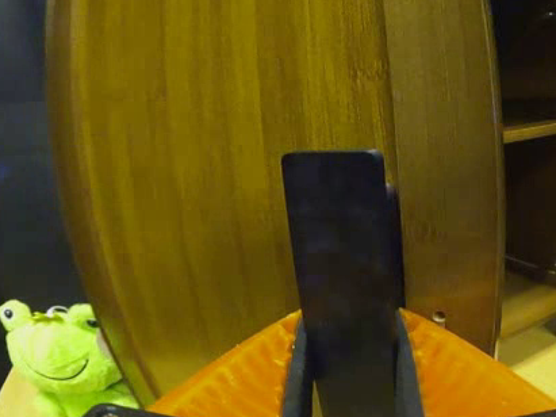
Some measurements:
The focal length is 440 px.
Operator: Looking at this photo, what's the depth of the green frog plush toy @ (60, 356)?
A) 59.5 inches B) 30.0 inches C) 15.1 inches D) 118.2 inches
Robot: C
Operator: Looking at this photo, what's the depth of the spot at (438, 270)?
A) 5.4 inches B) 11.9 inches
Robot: A
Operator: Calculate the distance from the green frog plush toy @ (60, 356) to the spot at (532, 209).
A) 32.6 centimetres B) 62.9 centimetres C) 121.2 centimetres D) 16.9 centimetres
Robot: B
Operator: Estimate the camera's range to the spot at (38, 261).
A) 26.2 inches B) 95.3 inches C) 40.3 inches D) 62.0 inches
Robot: A
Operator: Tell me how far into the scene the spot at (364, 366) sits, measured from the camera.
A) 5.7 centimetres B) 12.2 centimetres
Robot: B
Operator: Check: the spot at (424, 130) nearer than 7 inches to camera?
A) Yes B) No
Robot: A
